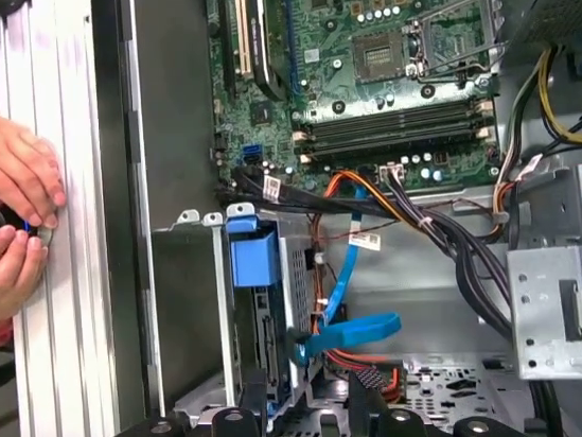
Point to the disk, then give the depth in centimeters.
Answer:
(261, 274), 24.1 centimeters

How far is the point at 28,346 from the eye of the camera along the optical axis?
1.585ft

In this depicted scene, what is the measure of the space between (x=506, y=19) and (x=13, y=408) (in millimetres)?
1694

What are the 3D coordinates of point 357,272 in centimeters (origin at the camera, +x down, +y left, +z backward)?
(4.9, -6.1, -38.5)

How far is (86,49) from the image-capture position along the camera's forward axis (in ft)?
1.572

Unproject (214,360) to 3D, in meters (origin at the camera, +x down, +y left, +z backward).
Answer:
(0.119, 0.064, -0.349)

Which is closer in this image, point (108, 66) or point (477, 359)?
point (108, 66)

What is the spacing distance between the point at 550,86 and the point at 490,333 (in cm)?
20.7

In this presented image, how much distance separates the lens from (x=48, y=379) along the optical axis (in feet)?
1.554

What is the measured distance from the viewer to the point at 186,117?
1.128ft

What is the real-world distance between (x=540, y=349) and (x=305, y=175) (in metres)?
0.233

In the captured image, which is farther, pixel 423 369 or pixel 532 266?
pixel 423 369

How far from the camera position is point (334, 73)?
0.378 meters

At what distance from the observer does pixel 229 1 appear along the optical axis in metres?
0.406

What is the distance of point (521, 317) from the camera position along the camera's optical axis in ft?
0.654

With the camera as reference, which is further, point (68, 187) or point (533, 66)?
point (68, 187)

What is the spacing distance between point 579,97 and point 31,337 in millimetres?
602

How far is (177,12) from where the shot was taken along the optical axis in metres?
0.351
